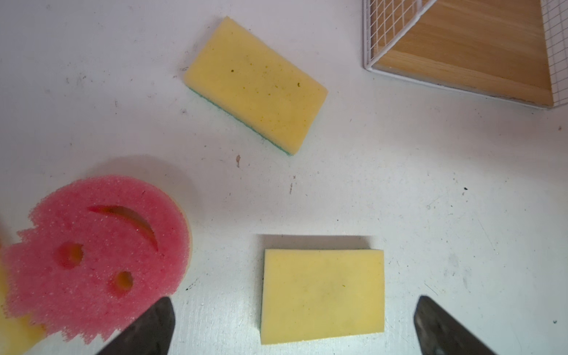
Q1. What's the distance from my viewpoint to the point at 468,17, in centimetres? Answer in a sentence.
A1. The point at 468,17 is at a depth of 30.7 centimetres.

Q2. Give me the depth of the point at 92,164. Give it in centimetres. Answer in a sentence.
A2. In this image, the depth of the point at 92,164 is roughly 20.2 centimetres.

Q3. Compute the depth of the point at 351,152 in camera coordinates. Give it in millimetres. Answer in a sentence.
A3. The point at 351,152 sits 258 millimetres from the camera.

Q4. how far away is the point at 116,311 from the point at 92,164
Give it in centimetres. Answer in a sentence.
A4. The point at 92,164 and the point at 116,311 are 10.9 centimetres apart.

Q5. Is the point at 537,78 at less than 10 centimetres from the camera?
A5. no

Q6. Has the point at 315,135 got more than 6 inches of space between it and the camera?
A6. yes

